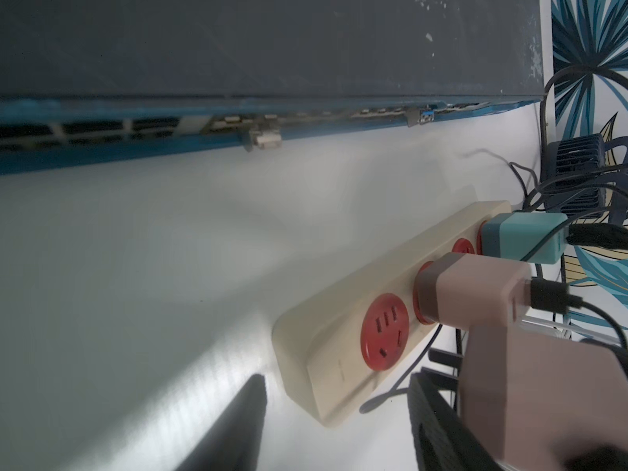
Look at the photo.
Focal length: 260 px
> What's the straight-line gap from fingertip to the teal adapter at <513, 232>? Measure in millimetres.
Close to 159 mm.
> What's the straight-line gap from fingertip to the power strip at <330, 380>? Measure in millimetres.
Close to 20 mm.
